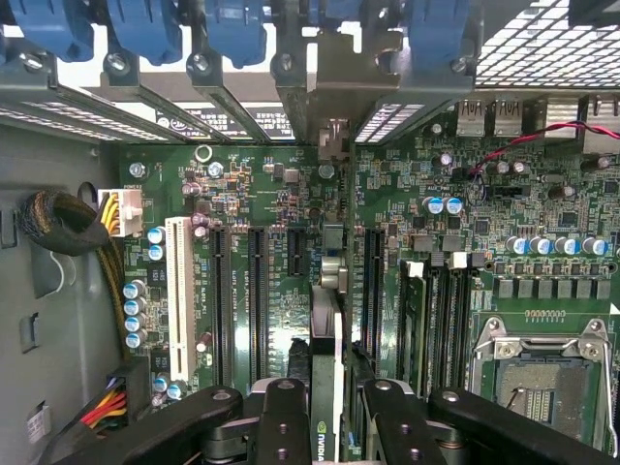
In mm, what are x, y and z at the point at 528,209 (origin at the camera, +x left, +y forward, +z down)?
(-116, 200, -14)

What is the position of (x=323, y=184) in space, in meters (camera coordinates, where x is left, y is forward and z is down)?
(-0.007, 0.200, -0.027)

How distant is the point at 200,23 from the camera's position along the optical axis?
0.084m

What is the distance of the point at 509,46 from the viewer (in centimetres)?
11.3

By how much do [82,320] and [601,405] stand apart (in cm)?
27.8

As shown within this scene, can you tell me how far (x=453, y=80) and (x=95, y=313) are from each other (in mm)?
191

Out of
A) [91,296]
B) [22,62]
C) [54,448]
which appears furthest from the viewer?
[91,296]

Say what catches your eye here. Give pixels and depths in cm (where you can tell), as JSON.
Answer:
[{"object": "gpu", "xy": [326, 330]}, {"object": "motherboard", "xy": [291, 208], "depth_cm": 20.2}, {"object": "blue retaining clips", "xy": [233, 35], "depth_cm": 7.9}]

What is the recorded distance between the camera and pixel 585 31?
9.9cm

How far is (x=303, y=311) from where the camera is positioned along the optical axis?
208 mm

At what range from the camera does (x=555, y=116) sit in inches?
6.62

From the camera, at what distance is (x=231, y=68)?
9.0cm

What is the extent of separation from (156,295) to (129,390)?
0.049 m

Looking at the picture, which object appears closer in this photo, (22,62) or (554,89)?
(22,62)

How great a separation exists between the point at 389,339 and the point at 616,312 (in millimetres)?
124

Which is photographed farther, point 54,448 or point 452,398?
point 54,448

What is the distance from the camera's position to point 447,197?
199 mm

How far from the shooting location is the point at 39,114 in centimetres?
12.2
